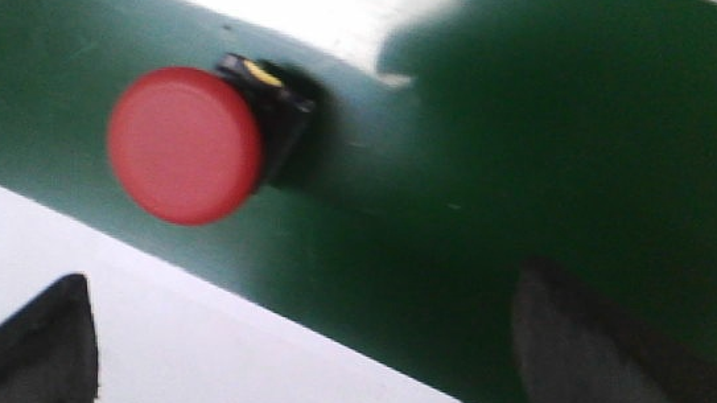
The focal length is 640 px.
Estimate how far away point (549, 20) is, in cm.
20.5
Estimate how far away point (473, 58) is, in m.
0.212
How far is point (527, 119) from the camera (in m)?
0.210
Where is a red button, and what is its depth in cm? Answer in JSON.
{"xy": [184, 131], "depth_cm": 14.6}
